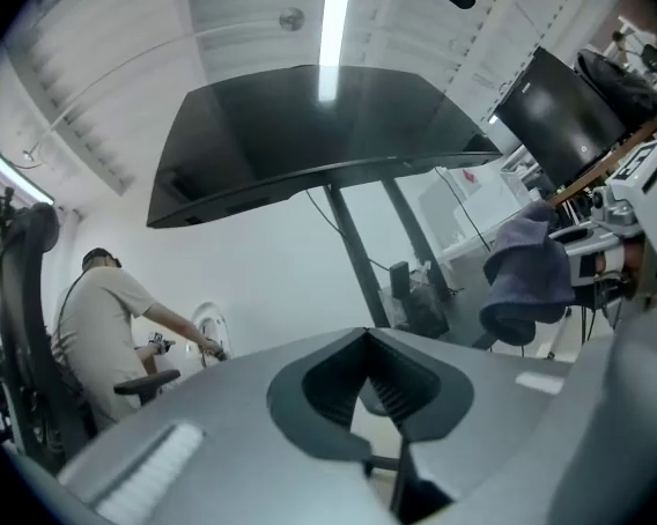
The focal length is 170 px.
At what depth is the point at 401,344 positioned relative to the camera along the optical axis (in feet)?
0.27

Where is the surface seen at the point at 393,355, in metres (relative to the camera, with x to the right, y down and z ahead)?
(0.031, 0.047, 0.078)

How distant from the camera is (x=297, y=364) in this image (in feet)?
0.23

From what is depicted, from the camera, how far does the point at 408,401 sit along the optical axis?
0.07 metres

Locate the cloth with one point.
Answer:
(531,279)

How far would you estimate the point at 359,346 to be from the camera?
9.5cm

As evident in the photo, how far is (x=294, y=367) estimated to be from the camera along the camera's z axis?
0.226ft

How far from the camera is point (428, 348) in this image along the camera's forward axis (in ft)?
0.24

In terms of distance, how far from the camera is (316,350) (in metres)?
0.08

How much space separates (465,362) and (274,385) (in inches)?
3.00

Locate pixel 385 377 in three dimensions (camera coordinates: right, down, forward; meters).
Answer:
(0.030, 0.065, 0.085)

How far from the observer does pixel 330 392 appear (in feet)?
0.25
